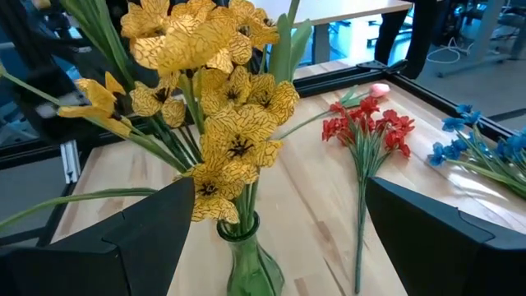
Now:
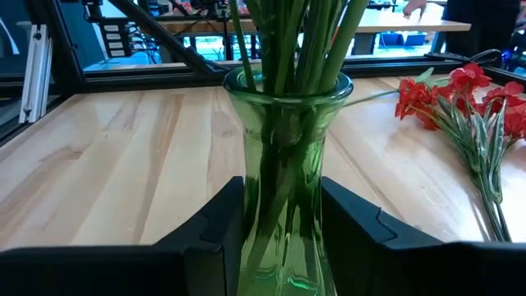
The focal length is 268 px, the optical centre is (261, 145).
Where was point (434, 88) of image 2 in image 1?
[348, 113]
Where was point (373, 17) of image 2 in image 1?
[328, 4]
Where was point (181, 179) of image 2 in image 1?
hidden
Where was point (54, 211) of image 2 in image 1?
hidden
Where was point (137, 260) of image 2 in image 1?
on the gripper
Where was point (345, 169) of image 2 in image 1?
[287, 189]
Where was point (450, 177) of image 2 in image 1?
[348, 184]
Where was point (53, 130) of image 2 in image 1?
[94, 186]
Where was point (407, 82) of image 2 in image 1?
[333, 107]
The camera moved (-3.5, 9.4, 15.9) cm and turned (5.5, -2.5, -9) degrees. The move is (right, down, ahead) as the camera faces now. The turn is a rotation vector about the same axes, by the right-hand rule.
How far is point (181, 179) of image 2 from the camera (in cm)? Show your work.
Same point in image 1: hidden, so can't triangulate
Estimated depth ≈ 24.5 cm
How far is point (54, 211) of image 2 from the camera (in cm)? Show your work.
Same point in image 1: hidden, so can't triangulate
Estimated depth ≈ 21.1 cm
